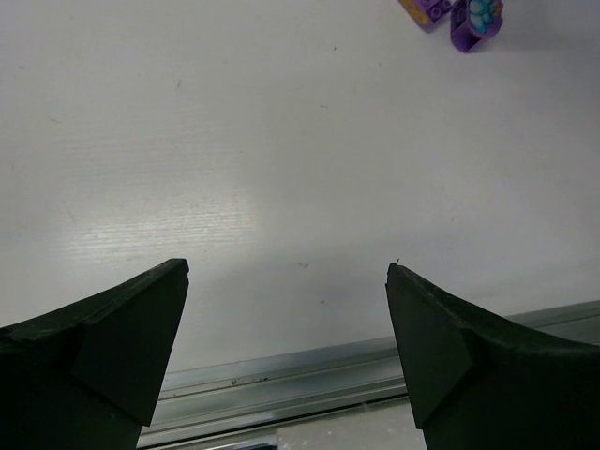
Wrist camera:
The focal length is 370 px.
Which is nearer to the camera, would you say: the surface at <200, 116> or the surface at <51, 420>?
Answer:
surface at <51, 420>
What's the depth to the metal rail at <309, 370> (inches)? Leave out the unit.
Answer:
14.1
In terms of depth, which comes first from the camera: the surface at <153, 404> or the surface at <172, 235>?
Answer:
surface at <153, 404>
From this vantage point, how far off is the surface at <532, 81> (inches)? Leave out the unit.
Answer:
15.9
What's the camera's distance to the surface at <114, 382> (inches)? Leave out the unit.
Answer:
3.7
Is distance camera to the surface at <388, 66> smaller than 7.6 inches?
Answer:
nope
